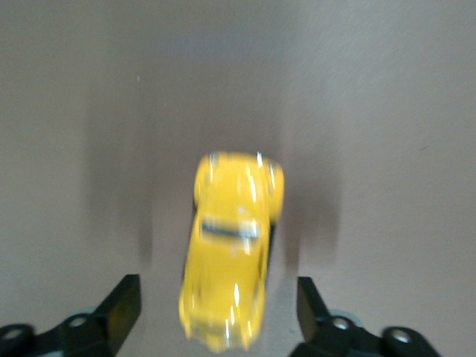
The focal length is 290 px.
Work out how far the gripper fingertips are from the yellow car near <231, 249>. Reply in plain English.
The gap from the gripper tips to the yellow car near <231, 249> is around 4.5 cm.

